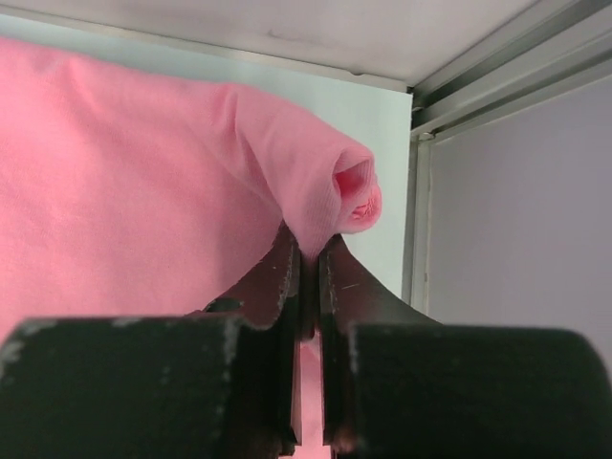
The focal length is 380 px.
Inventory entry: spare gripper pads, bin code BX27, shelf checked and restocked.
**Which lies at a shorter distance from the camera: the point at column 121, row 145 or the point at column 396, row 155?**
point at column 121, row 145

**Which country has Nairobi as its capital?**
Kenya

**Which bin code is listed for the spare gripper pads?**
The spare gripper pads are listed under bin code BX27.

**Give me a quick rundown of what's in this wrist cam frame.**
A dark two-jaw gripper comes in from the bottom edge, with its tips pinching a piece of pink fabric. The fabric spreads across the left side over a pale flat surface. On the right there are light grey panels and a metallic-looking rail or frame.

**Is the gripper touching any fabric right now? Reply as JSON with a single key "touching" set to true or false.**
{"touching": true}

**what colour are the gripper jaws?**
Black or very dark grey

